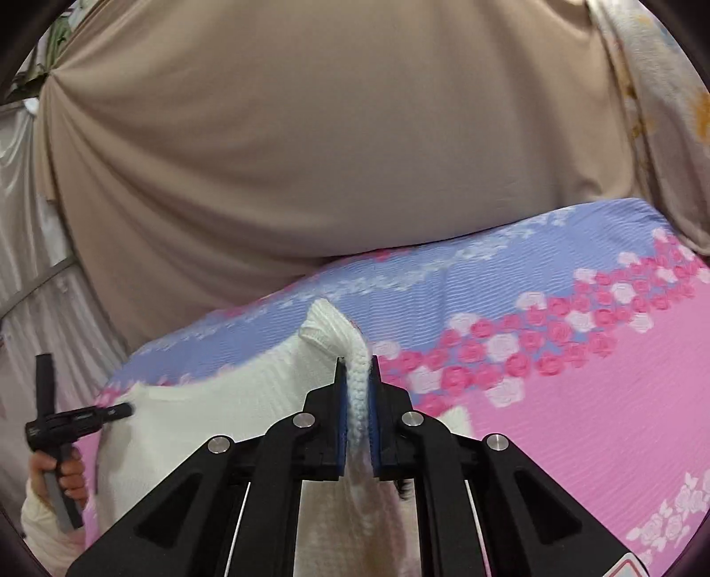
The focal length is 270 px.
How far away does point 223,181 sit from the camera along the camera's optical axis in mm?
425

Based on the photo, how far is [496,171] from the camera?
1.246 ft

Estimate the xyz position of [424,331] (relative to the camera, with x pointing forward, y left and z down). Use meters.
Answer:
(0.330, -0.082, 0.042)

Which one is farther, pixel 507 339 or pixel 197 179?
pixel 197 179

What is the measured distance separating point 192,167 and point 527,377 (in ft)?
1.954

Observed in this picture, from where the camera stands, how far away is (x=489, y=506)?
48mm

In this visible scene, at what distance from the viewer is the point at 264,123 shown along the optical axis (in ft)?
1.188

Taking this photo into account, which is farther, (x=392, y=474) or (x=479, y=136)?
(x=479, y=136)

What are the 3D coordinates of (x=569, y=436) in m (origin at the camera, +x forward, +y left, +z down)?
(0.152, -0.171, 0.112)

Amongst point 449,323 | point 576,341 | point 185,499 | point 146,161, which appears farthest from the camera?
point 146,161

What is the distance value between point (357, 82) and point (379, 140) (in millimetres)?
103

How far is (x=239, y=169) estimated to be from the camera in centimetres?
41.1

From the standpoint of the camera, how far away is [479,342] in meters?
0.277

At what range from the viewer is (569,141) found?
30.0 centimetres

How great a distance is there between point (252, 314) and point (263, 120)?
0.357m

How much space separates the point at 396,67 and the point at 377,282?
0.355m

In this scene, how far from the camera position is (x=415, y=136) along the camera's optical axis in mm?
368
